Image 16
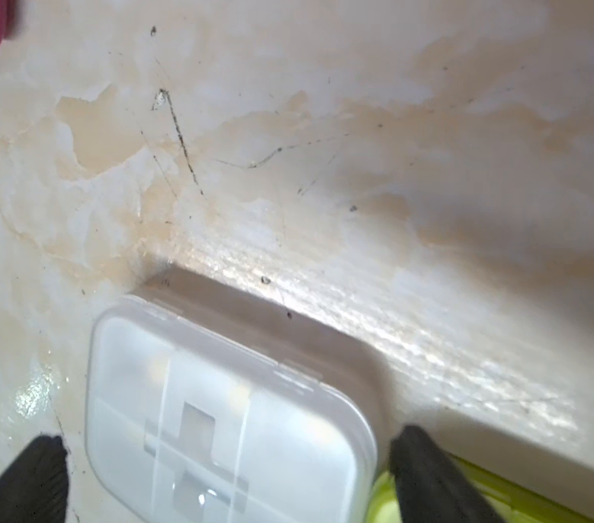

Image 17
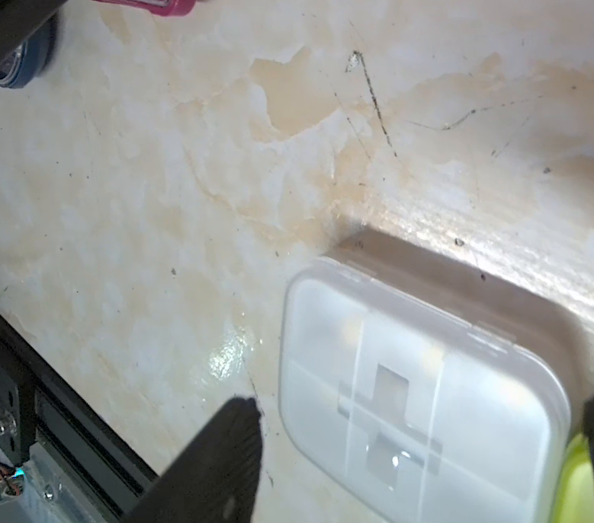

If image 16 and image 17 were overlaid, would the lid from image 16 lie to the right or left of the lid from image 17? left
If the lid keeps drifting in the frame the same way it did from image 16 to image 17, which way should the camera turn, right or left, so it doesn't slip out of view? right
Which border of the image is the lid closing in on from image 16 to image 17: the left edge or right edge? right edge
